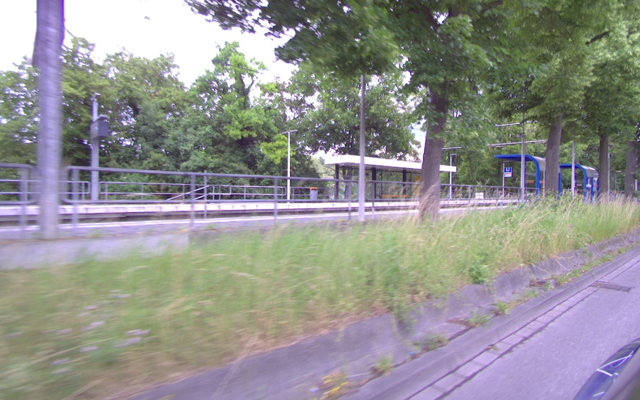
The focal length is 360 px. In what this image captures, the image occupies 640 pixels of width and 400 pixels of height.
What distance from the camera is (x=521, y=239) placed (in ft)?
20.0

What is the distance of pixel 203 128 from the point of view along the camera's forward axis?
950 inches

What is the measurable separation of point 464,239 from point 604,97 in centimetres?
1066

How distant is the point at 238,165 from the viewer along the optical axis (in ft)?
77.9

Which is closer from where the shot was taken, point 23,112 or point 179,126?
point 179,126

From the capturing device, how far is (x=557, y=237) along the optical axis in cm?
690

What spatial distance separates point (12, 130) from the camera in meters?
21.0

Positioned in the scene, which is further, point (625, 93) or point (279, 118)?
point (279, 118)

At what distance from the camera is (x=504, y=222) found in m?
7.08

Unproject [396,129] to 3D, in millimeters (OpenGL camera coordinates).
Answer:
(5896, 5268, -27608)

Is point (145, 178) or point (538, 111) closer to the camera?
point (538, 111)

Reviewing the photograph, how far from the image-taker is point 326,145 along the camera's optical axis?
2866 centimetres

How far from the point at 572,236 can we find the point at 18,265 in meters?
9.45

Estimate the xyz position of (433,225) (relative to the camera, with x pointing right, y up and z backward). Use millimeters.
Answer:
(2012, -438, -6382)

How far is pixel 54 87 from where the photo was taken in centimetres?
440

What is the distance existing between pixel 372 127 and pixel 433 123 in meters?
27.5

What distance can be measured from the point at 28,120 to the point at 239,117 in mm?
14774

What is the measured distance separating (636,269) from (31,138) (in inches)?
1270

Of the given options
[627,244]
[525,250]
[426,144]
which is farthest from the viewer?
[627,244]

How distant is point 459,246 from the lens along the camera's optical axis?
5837mm

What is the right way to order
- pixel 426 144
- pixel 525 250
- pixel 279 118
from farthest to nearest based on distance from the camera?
1. pixel 279 118
2. pixel 426 144
3. pixel 525 250

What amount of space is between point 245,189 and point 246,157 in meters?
4.87

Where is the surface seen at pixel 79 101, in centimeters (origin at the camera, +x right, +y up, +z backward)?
(-1559, 612, -2306)
